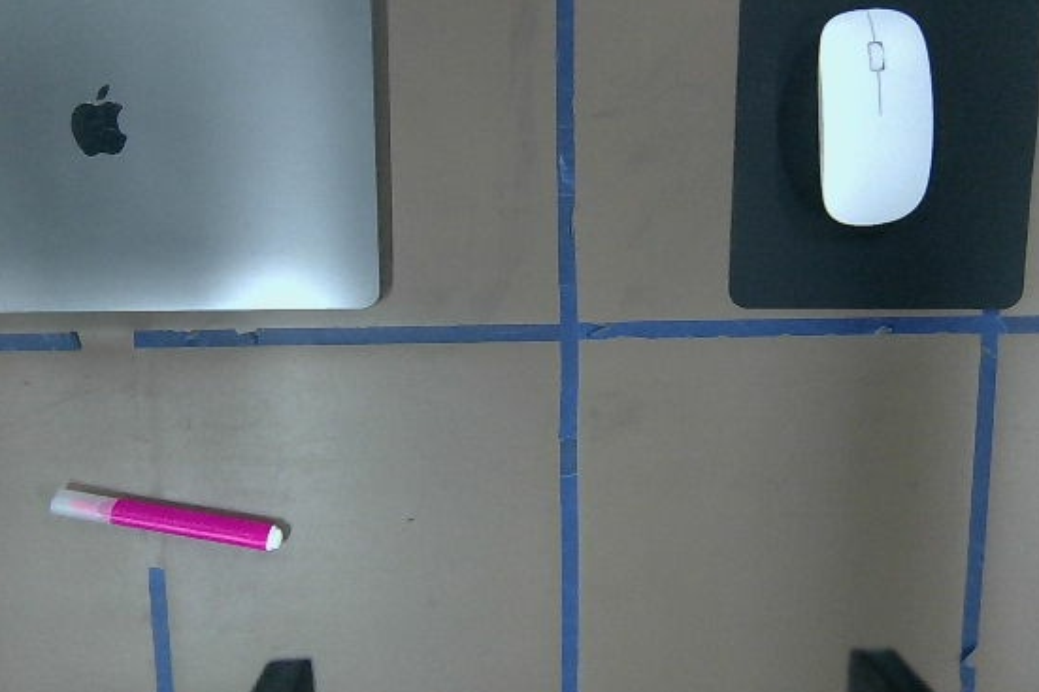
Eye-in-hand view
Q1. Whats the length of the mouse at [875, 114]
(Unit: m)
A1. Around 0.110 m, longest side.

Q2. With the gripper opened to 0.1 m, will the mouse at [875, 114] fit between the fingers? Yes or no?
A2. Yes

Q3. how far away is the black mat at [979, 246] from the camera in this shot
(Unit: m)
A3. Estimated at 0.482 m.

Q4. Distance of the notebook at [149, 114] from the lens, in m?
A4. About 0.469 m.

